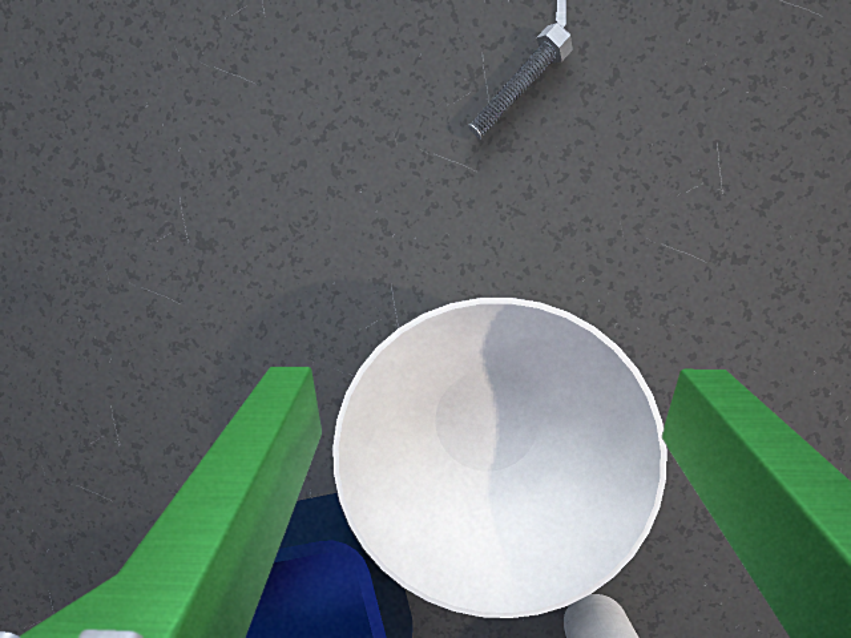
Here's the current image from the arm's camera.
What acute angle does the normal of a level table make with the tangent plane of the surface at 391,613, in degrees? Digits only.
0
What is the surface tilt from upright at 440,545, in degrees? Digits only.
29
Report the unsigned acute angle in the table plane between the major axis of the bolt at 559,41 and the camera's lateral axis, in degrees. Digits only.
47
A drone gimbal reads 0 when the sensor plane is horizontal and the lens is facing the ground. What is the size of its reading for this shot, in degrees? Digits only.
6
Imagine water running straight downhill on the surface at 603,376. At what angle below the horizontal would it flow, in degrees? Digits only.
63
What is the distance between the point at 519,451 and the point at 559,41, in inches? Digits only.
10
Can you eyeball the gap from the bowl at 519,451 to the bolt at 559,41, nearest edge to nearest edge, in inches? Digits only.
4
